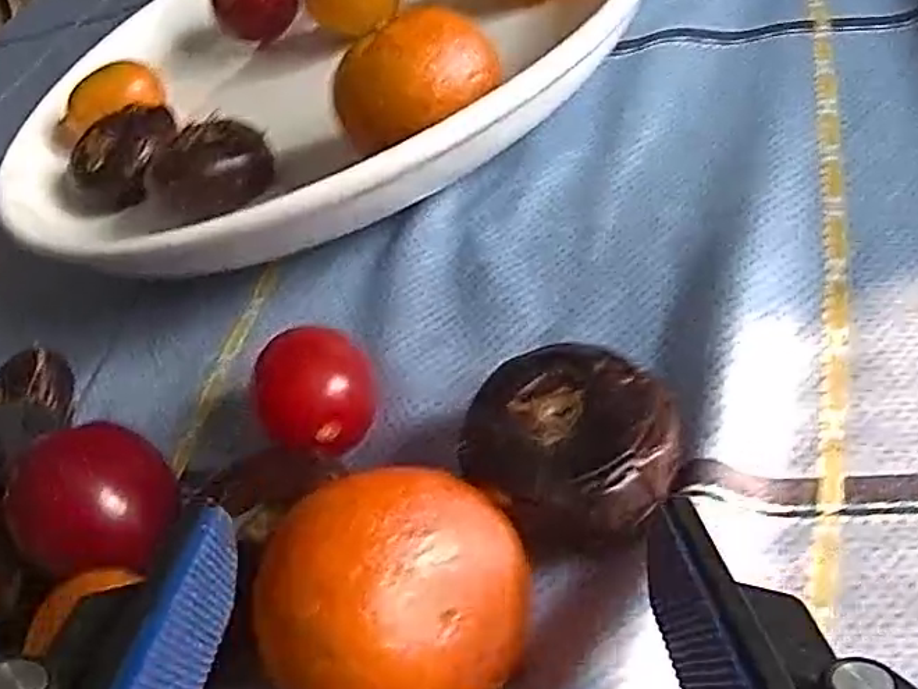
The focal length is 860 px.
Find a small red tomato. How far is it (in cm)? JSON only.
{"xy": [310, 376], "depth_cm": 17.8}
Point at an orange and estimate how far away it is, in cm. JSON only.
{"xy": [395, 576], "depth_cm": 12.1}
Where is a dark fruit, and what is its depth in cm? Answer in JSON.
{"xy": [573, 439], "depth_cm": 14.7}
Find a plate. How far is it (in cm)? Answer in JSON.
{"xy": [326, 194], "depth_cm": 19.5}
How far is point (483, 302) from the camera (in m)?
0.208
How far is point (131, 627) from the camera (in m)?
0.086
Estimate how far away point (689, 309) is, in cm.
18.2
